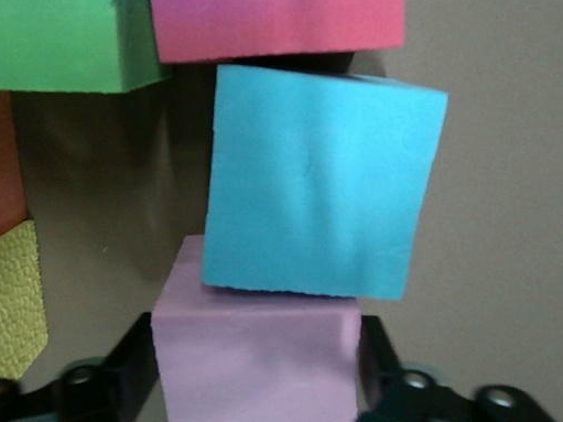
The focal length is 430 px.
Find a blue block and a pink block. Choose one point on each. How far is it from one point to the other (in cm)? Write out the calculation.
Blue block: at (324, 158), depth: about 11.1 cm
Pink block: at (258, 364), depth: about 13.4 cm
Difference in the image plane: about 6.6 cm
Depth difference = 13.4 - 11.1 = 2.3 cm
Straight-line distance = sqrt(difference in the image plane^2 + depth difference^2) = sqrt(6.6^2 + 2.3^2) = 7.0 cm
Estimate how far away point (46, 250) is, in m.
0.18
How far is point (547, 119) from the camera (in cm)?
17.1
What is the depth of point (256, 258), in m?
0.12
